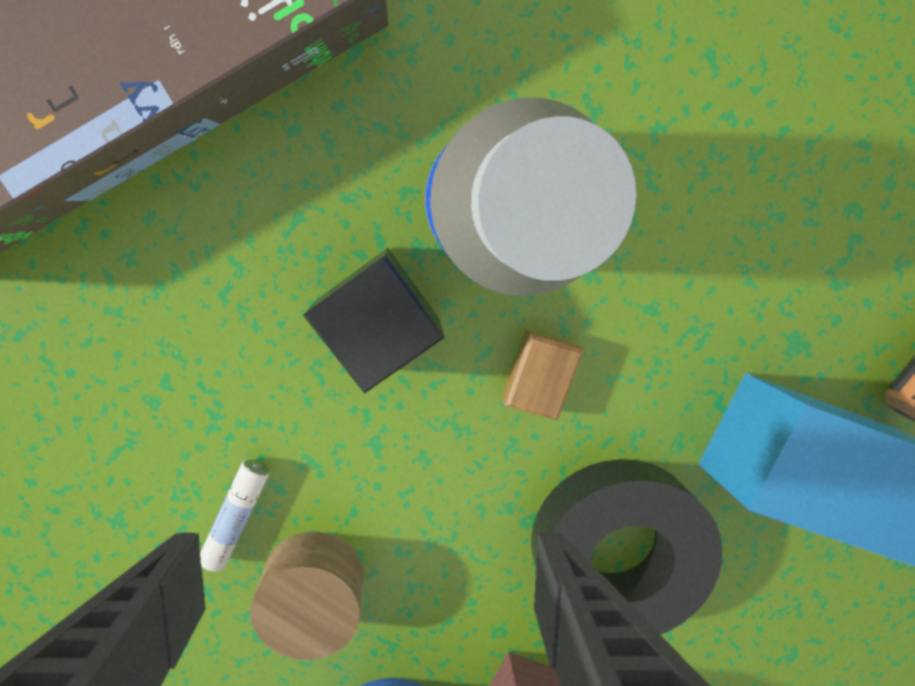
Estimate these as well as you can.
The fingertips will meet pixel (850, 263) after a gripper-frame move of 0.163m right, 0.047m up and 0.116m forward.
The sideways correction needed to align the end effector with the bottle is 0.030m right.
The end effector points straight at the block near (542, 375) after shifting 0.052m right and 0.010m up.
In the tool frame, pixel (834, 632) is offset from the fingertips by 0.184m right, 0.108m down and 0.117m forward.
The Euclidean distance from the gripper fingertips to the roll of tape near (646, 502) is 0.136m.
Ignoring sideways offset, the block near (542, 375) is ahead of the fingertips along the gripper's axis by 0.102m.
To point right at the cylinder near (309, 596), I need to shift 0.030m left and 0.068m down.
